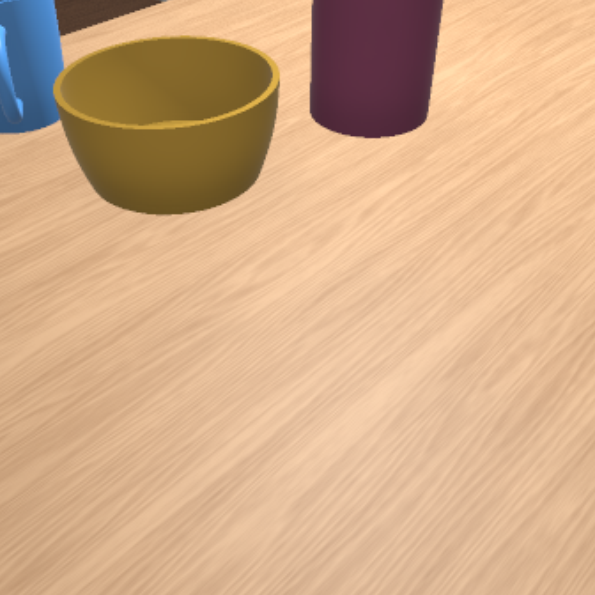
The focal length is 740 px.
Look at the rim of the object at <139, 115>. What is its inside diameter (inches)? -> 4.9
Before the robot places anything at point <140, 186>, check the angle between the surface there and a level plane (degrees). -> 76
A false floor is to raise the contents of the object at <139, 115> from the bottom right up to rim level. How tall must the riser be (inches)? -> 2.2
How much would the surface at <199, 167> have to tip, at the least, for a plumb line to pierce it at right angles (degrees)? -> 80
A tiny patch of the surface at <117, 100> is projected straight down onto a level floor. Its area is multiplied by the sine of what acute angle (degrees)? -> 12
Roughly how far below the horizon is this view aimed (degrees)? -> 40
